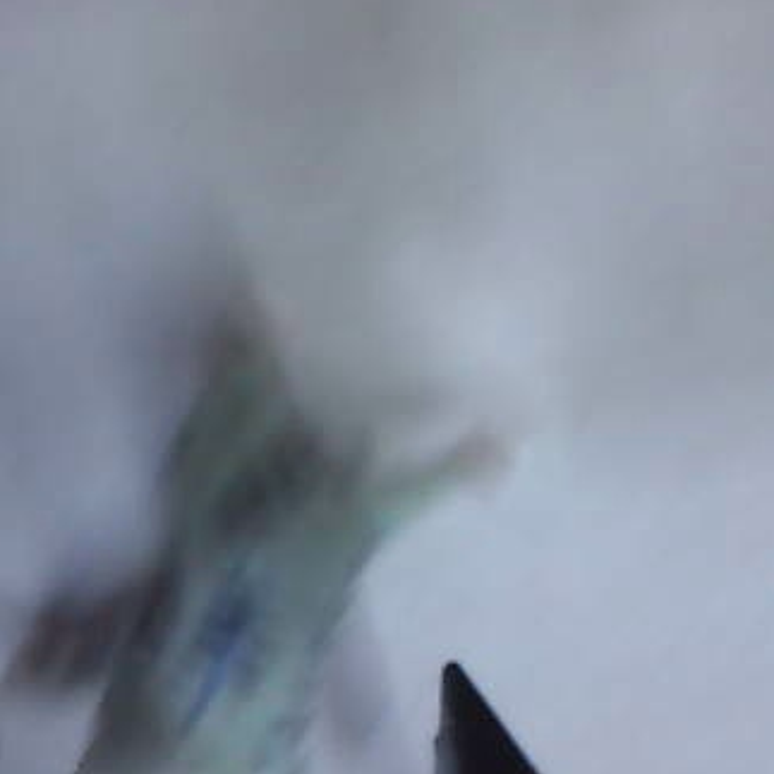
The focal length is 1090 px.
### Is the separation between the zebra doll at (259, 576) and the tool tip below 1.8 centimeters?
No

